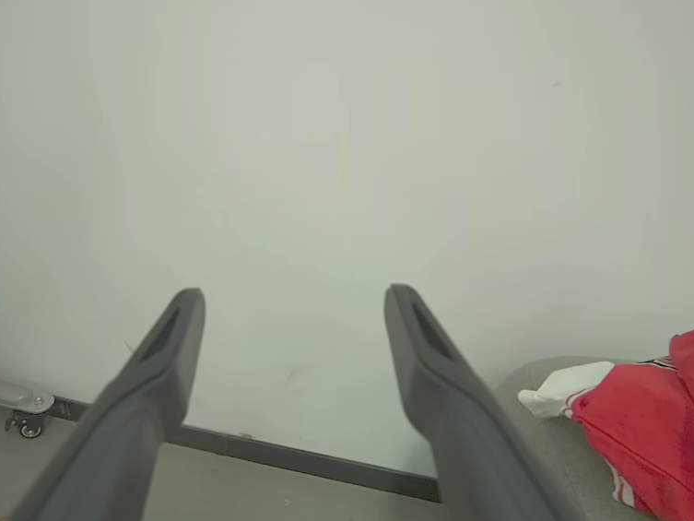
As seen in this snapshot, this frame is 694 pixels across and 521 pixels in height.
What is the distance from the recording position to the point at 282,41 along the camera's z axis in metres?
0.502

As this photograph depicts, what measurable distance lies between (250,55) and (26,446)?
2.403ft

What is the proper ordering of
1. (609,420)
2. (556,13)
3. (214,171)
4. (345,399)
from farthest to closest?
(345,399)
(214,171)
(556,13)
(609,420)

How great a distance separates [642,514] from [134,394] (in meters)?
0.384

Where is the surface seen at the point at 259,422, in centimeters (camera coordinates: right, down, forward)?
(-14.0, 26.4, 71.4)

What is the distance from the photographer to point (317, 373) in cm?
66.5

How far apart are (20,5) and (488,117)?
0.573 m

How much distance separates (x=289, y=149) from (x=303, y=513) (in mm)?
539

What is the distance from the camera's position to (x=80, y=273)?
0.641 metres

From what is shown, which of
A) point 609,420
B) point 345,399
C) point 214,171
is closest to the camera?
point 609,420

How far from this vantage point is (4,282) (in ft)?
2.164

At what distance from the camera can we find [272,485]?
712mm

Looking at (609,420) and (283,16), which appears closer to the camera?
(609,420)

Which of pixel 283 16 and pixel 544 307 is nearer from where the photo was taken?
pixel 283 16

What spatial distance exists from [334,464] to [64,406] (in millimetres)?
501

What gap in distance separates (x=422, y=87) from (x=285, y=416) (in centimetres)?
50.4

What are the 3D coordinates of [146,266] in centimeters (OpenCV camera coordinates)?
(-29.1, 0.8, 62.5)

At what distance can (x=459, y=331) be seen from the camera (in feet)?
2.004

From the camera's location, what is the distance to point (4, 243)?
63.2cm

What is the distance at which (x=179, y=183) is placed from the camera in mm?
573

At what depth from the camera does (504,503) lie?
0.206ft

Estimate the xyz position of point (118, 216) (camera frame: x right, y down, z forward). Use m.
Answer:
(-0.319, -0.064, 0.599)
